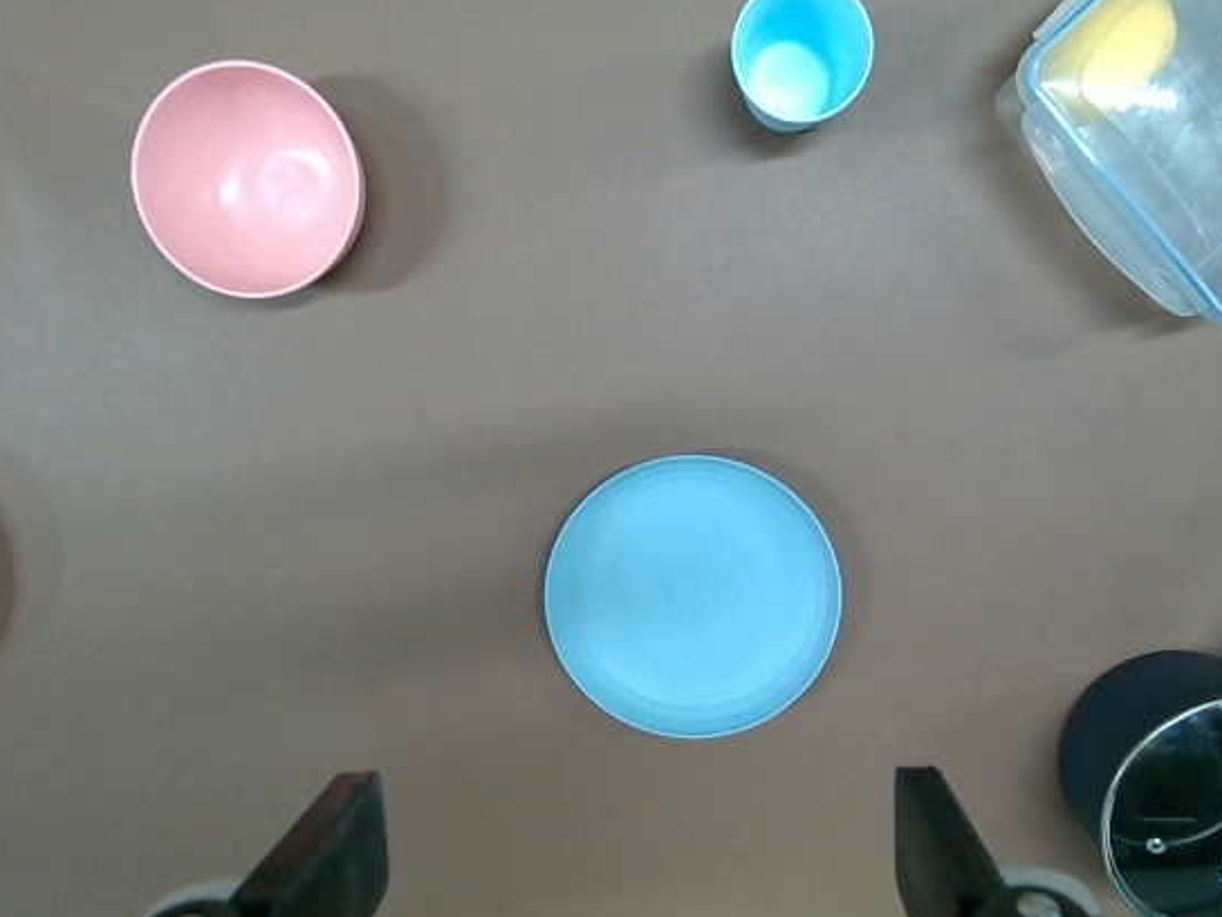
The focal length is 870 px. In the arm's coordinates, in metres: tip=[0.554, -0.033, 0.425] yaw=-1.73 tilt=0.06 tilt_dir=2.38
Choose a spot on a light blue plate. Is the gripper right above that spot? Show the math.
Light blue plate: pixel (691, 579)
Where the gripper would land: (701, 446)
Offset right in the picture: about -0.007 m
Offset up in the picture: about -0.092 m
Picture right, in the arm's axes = (cos(yaw), sin(yaw)) = (cos(-1.73), sin(-1.73)) = (-0.159, -0.987)
Picture up, in the arm's axes = (-sin(yaw), cos(yaw)) = (0.987, -0.159)
Move = offset right * picture right + offset up * picture up = -0.007 * (-0.159, -0.987) + (-0.092) * (0.987, -0.159) = (-0.090, 0.022) m
Target = tip + move = (0.554, -0.033) + (-0.090, 0.022) = (0.464, -0.011) m
Distance to move = sqrt((-0.090)^2 + 0.022^2) = 0.093 m
Lined up (within 0.02 m)? 0.093 >= 0.02, so no
